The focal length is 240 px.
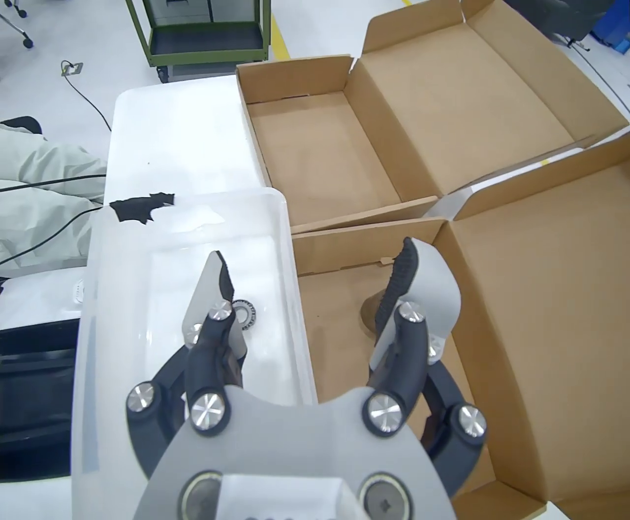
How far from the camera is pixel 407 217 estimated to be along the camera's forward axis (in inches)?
12.16

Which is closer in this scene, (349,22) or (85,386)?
(85,386)

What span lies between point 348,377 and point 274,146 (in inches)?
14.29

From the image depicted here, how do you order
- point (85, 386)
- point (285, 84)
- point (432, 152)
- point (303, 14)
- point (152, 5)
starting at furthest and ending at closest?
point (303, 14)
point (152, 5)
point (285, 84)
point (432, 152)
point (85, 386)

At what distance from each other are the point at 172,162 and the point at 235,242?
0.183 m

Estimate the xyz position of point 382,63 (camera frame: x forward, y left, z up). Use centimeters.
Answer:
(38.3, -12.7, 32.1)

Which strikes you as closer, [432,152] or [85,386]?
[85,386]

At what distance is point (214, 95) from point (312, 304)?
428mm

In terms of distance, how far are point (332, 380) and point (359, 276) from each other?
13.3cm

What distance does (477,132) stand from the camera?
31.3 centimetres

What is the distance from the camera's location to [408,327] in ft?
0.260

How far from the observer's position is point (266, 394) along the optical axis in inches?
10.49

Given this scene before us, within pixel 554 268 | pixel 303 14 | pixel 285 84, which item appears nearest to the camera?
pixel 554 268

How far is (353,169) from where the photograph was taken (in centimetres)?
38.7

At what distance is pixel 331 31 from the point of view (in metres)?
1.544

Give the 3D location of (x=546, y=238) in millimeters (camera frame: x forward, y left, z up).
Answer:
(227, -249, 14)

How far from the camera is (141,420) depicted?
0.217ft

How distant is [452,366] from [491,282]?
0.117m

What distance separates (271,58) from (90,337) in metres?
1.726

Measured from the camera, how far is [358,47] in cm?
149.7

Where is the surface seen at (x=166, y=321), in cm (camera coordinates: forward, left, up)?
(28.9, 17.6, -8.7)

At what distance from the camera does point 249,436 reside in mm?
54

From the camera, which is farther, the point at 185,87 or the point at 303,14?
the point at 303,14
